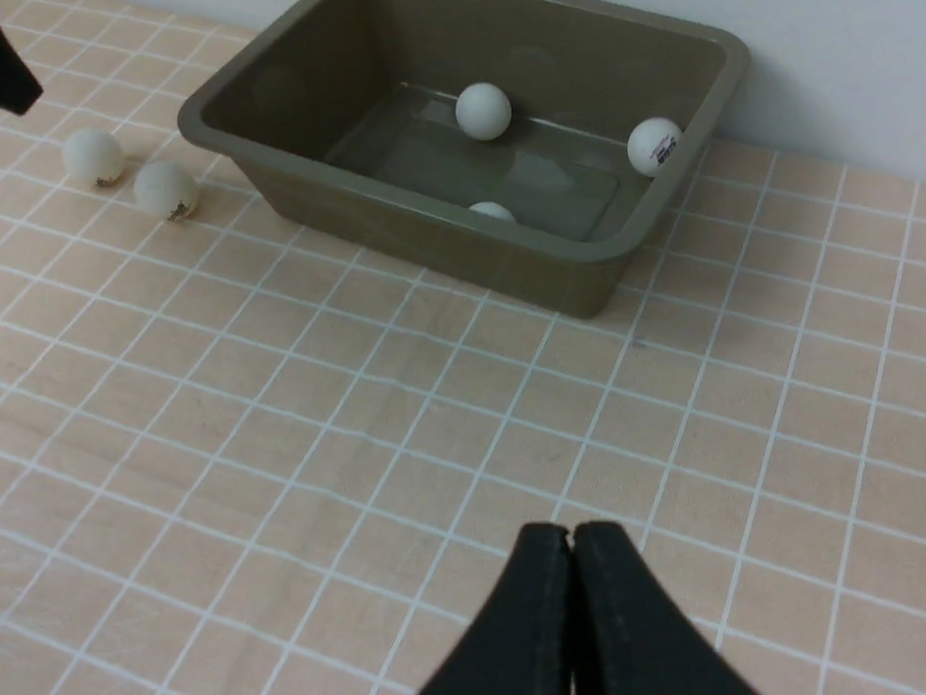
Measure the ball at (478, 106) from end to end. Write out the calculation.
Real size ≈ 4.0 cm
Opposite edges: (463, 91), (503, 131)
Size in pixels = √((503 − 463)² + (131 − 91)²) = 57 px
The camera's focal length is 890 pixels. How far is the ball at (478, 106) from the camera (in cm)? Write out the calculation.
Distance = focal length × real size ÷ size in pixels = 890 × 4.0 ÷ 57 = 62.5 cm
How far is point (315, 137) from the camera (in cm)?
64.2
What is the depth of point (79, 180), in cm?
66.3
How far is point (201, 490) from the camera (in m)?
0.490
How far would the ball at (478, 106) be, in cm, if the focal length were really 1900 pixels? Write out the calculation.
Distance = focal length × real size ÷ size in pixels = 1900 × 4.0 ÷ 57 = 133.3 cm
